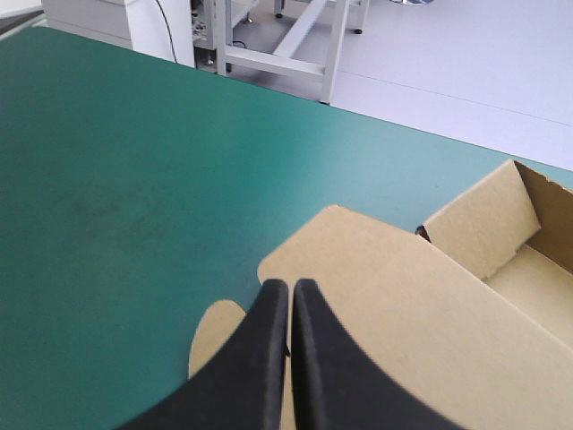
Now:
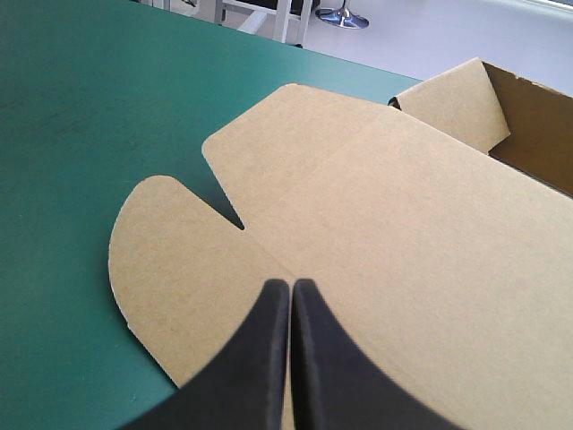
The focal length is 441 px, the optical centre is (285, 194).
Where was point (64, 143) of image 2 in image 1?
[151, 250]
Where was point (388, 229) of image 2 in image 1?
[407, 366]
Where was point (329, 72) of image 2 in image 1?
[375, 141]
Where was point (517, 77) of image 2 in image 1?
[548, 180]
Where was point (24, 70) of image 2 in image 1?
[115, 170]
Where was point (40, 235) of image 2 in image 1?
[139, 346]
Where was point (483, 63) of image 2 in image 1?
[516, 163]
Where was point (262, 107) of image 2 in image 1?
[308, 229]
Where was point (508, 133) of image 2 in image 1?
[539, 228]
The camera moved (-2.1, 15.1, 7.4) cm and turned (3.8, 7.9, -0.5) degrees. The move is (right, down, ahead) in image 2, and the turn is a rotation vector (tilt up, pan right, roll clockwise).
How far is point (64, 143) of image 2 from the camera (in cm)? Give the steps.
Same point in image 1: (151, 250)
Lens distortion: small
With the camera's turn undone = (151, 250) rotated by (-3.8, -7.9, 0.5) degrees = (79, 282)
Disparity in y = 282 - 143 = 139 px
Pixels from centre = 282 - 194 = 88 px
Depth = (focal length · move down - pixels from centre · move ahead) / disparity = (441 · 15.1 - 88 · 7.4) / 139 = (6659.1 - 651.2) / 139 = 6007.9 / 139 = 43.2 cm
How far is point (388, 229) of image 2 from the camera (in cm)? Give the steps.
Same point in image 1: (407, 366)
Lens distortion: small
With the camera's turn undone = (407, 366) rotated by (-3.8, -7.9, 0.5) degrees = (344, 396)
Disparity in y = 396 - 229 = 167 px
Pixels from centre = 396 - 194 = 202 px
Depth = (focal length · move down - pixels from centre · move ahead) / disparity = (441 · 15.1 - 202 · 7.4) / 167 = (6659.1 - 1494.8) / 167 = 5164.3 / 167 = 30.9 cm
